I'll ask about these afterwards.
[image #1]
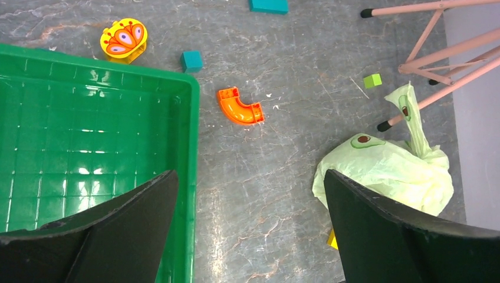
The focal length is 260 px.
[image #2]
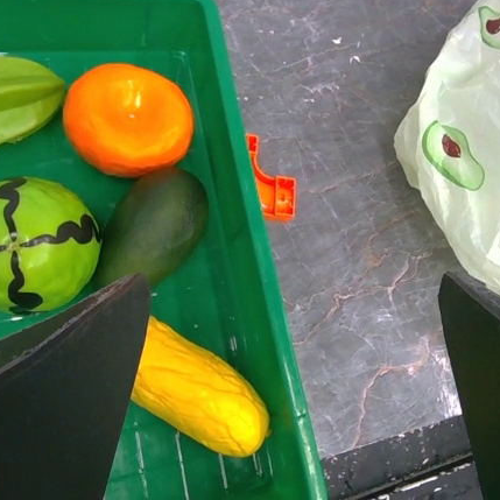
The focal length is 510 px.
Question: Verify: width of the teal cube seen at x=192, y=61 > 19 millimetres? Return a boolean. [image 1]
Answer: True

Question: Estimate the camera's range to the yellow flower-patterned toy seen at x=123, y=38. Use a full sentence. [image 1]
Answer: The depth of the yellow flower-patterned toy seen at x=123, y=38 is 330 millimetres.

